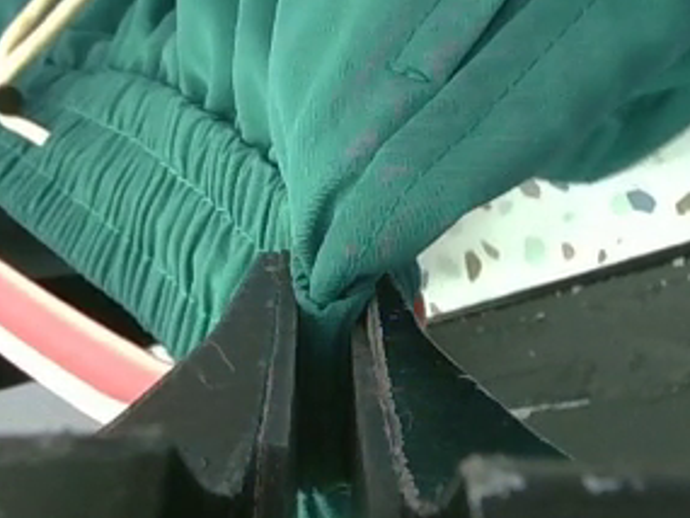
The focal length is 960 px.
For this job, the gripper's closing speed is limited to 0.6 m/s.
> Can you tell how far point (x=458, y=240) is from the camera in centimetres? A rough figure will do. Format: JSON
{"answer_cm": 56}
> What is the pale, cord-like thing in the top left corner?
A drawstring
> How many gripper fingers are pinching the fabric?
Two gripper fingers are pinching the fabric.
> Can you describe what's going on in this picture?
Two dark gripper fingers are pinching a green garment with a gathered elastic waistband. Behind it are a white speckled surface, a worn black surface and a curved pinkish-red and white band at the left.
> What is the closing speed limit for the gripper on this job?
0.6 m/s
> which of the gathered elastic waistband @ (x=148, y=173) and point (x=613, y=306) does the camera see from farther away
Format: JSON
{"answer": "point (x=613, y=306)"}
